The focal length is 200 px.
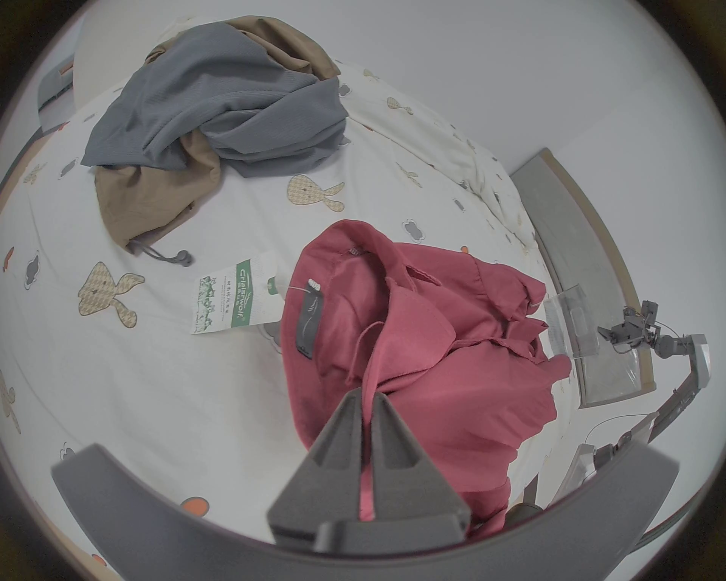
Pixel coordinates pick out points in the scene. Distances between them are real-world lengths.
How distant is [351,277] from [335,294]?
20 millimetres

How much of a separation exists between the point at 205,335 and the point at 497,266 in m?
0.393

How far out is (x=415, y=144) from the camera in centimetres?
46.0

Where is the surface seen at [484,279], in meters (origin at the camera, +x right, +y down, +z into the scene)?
(0.184, -0.017, 0.268)

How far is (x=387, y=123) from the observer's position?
16.88 inches

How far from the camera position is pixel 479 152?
81.2cm

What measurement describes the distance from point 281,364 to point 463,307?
0.695ft

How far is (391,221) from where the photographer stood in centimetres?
28.8

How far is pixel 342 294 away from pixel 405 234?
0.591ft

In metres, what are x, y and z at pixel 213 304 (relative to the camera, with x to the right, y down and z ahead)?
(-0.125, 0.011, 0.140)

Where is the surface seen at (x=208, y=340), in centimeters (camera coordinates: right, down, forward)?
(-12.3, 4.0, 12.9)

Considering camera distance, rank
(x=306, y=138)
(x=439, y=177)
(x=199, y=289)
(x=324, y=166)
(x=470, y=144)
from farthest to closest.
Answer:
(x=470, y=144)
(x=439, y=177)
(x=324, y=166)
(x=306, y=138)
(x=199, y=289)

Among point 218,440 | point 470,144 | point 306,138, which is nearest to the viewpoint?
point 218,440

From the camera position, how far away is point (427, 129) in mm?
448

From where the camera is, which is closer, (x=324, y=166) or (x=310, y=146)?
(x=310, y=146)

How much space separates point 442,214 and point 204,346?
44.6cm

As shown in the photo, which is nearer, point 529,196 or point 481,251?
point 481,251

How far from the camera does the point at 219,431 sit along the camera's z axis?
106 mm

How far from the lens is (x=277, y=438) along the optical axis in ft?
0.405

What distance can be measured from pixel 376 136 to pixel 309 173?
0.979 feet

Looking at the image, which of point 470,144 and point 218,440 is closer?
point 218,440

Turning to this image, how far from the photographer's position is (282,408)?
135mm

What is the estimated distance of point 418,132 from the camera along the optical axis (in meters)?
0.448
